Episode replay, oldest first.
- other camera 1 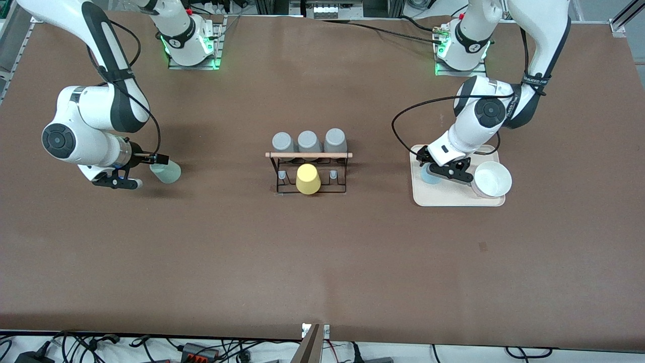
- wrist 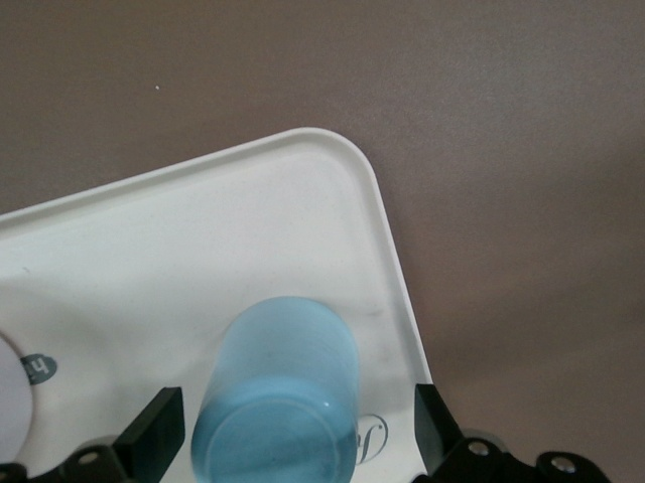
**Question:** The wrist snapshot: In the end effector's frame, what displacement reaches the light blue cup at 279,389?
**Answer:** Left 4 millimetres / up 19 millimetres / back 37 millimetres

